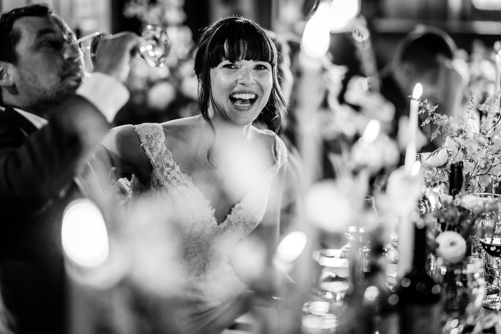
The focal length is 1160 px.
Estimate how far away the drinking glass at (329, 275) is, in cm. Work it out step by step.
Opposite edges: (330, 248), (337, 301)
True size ~ 9.4 cm
Size in the image = sqrt((337 - 330)**2 + (301 - 248)**2) = 53 px
Distance = focal length * true size / size in the image = 1160 * 9.4 / 53 = 205.7 cm
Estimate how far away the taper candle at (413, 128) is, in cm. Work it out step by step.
Opposite edges: (417, 83), (409, 174)
True size ~ 15.5 cm
Size in the image = sqrt((417 - 409)**2 + (174 - 83)**2) = 91 px
Distance = focal length * true size / size in the image = 1160 * 15.5 / 91 = 197.6 cm
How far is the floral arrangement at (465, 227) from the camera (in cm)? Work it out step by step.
Opposite edges: (431, 228), (500, 228)
True size ~ 12.7 cm
Size in the image = 500 - 431 = 69 px
Distance = focal length * true size / size in the image = 1160 * 12.7 / 69 = 213.5 cm
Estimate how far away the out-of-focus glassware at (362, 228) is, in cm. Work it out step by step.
Opposite edges: (371, 196), (359, 248)
True size ~ 10.2 cm
Size in the image = sqrt((371 - 359)**2 + (248 - 196)**2) = 53 px
Distance = focal length * true size / size in the image = 1160 * 10.2 / 53 = 223.2 cm
